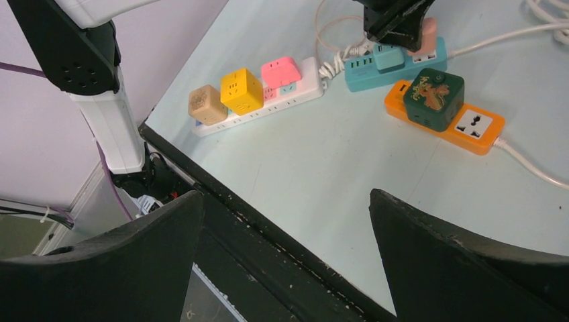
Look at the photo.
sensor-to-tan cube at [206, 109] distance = 55.2 cm
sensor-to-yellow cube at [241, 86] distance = 52.3 cm
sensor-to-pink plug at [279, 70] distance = 51.4 cm
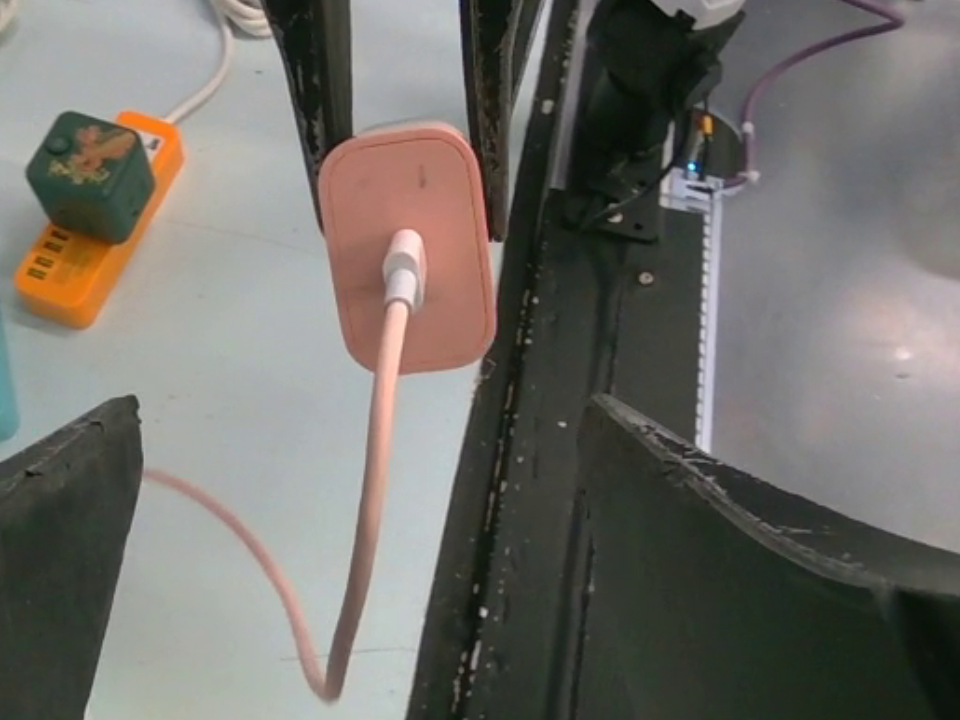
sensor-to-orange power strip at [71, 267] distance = 51.7 cm
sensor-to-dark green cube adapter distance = 47.9 cm
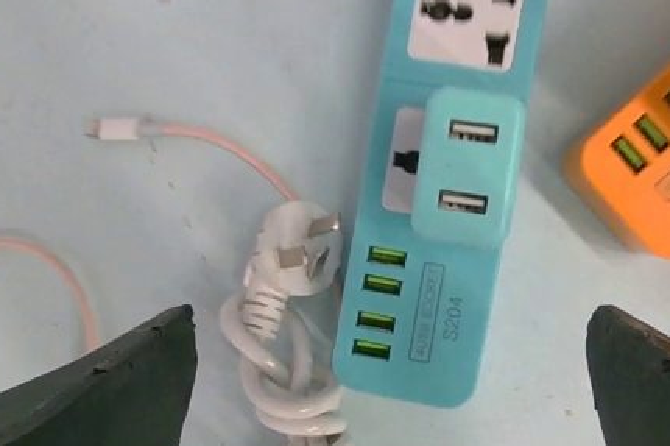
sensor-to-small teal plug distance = 17.0 cm
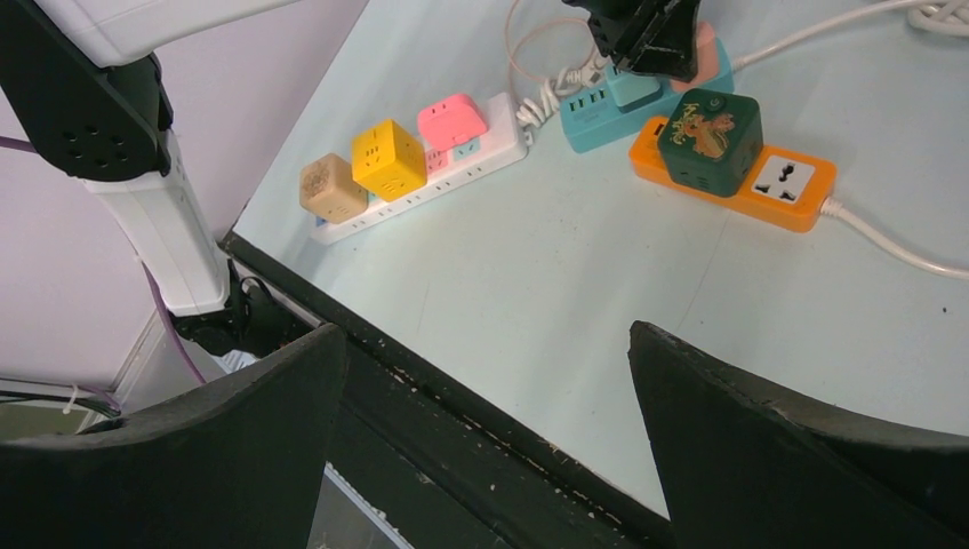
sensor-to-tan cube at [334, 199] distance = 56.0 cm
